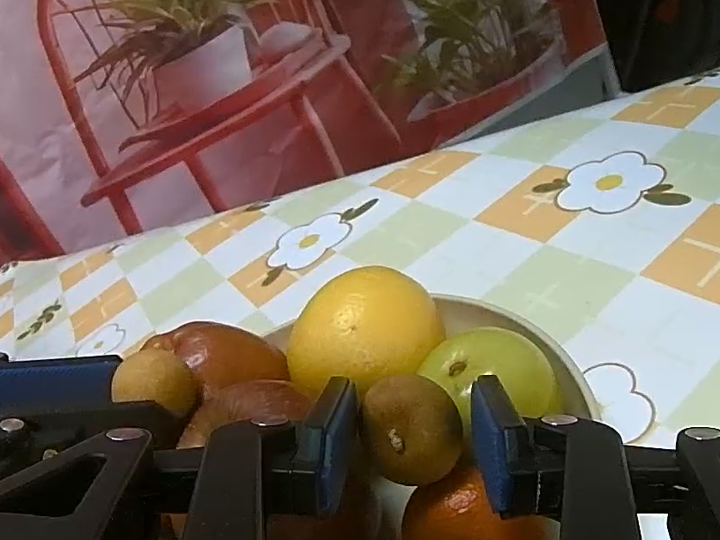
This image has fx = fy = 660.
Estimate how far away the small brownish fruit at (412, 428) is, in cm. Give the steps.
Actual span ≈ 2.4 cm
Opposite edges: (403, 375), (422, 483)
Apparent span = √((422 − 403)² + (483 − 375)²) = 110 px
Distance = focal length × actual span ÷ apparent span = 660 × 2.4 ÷ 110 = 14.4 cm
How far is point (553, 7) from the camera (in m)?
1.125
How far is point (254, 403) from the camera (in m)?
0.159
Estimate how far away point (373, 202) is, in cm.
40.0
